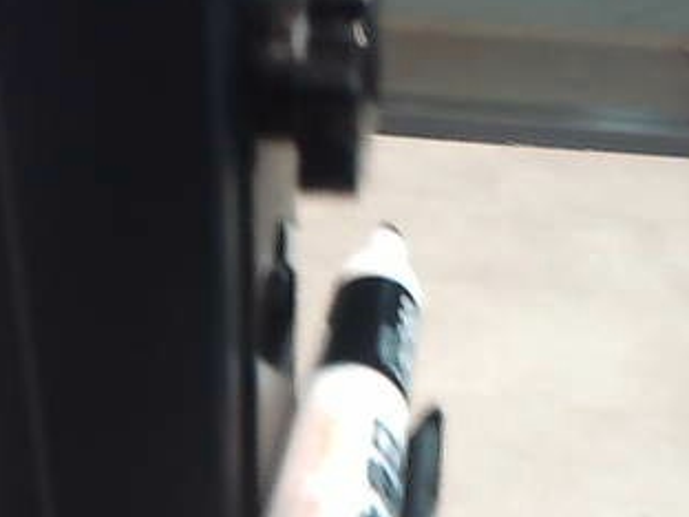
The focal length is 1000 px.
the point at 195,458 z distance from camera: 0.10 meters
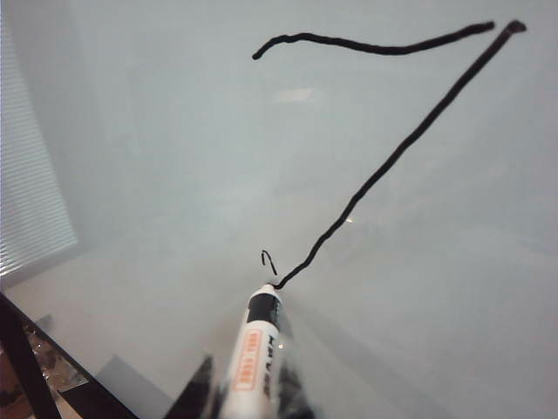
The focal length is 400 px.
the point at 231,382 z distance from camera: 0.10 meters
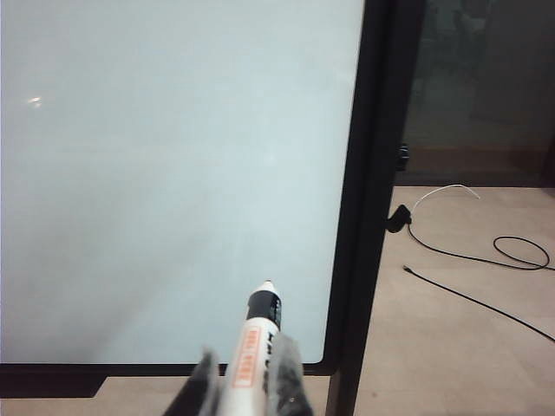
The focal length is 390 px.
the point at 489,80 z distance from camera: 2.27 meters
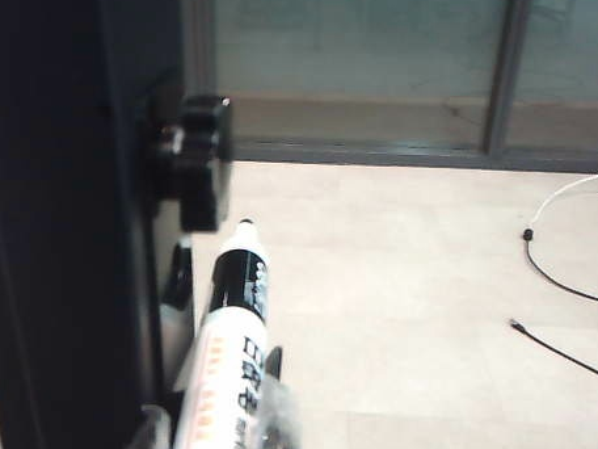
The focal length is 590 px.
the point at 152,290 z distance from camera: 0.10 meters
